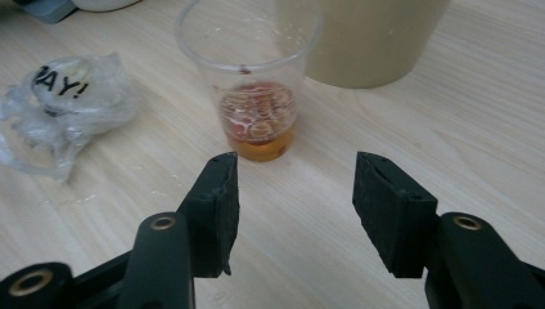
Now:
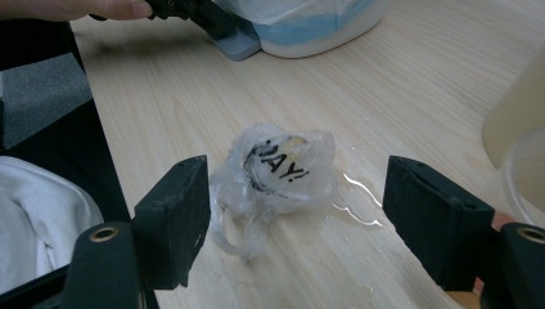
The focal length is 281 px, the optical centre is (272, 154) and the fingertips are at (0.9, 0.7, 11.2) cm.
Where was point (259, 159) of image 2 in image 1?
[34, 83]
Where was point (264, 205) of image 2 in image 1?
[68, 131]
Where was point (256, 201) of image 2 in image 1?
[61, 130]
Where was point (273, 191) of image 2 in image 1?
[63, 110]
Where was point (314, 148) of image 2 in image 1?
[90, 63]
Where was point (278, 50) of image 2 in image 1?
[93, 5]
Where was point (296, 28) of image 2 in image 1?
out of view
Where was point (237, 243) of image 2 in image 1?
[48, 167]
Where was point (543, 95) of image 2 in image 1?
out of view
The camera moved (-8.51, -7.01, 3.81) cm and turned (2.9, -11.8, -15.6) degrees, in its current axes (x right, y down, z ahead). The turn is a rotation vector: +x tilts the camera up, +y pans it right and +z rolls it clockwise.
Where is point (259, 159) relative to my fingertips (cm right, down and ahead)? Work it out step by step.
Same point in image 1: (34, 83)
Lens distortion: small
With the camera's turn undone = (34, 83) rotated by (-2.9, 11.8, 15.6) degrees = (143, 60)
Parallax in x = 143 − 259 = -116 px
Pixels from centre = 143 − 272 = -129 px
Depth = (focal length × move right − pixels from centre × move ahead) / parallax = (281 × (-8.51) − (-129) × 3.81) / (-116) = (-2391.31 − (-491.49)) / (-116) = -1899.82 / (-116) = 16.4 cm
Right of the camera = (x − centre x) × depth / focal length = (259 − 272) × 16.4 / 281 = -0.8 cm
Down from the camera = (y − centre y) × depth / focal length = (159 − 154) × 16.4 / 281 = 0.3 cm
Offset = (right, down, depth) − fingertips = (-0.8, 0.3, 16.4) − (0.9, 0.7, 11.2) = (-1.7, -0.4, 5.2) cm
Would the fingertips close on that exact spot? no
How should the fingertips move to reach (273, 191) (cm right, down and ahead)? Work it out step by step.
Same point in image 1: (63, 110)
Lens distortion: small
With the camera's turn undone = (63, 110) rotated by (-2.9, 11.8, 15.6) degrees = (157, 88)
Parallax in x = 157 − 273 = -116 px
Pixels from centre = 157 − 272 = -115 px
Depth = (focal length × move right − pixels from centre × move ahead) / parallax = (281 × (-8.51) − (-115) × 3.81) / (-116) = (-2391.31 − (-438.15)) / (-116) = -1953.16 / (-116) = 16.8 cm
Right of the camera = (x − centre x) × depth / focal length = (273 − 272) × 16.8 / 281 = 0.1 cm
Down from the camera = (y − centre y) × depth / focal length = (191 − 154) × 16.8 / 281 = 2.2 cm
Offset = (right, down, depth) − fingertips = (0.1, 2.2, 16.8) − (0.9, 0.7, 11.2) = (-0.8, 1.5, 5.6) cm
Would the fingertips close on that exact spot? no
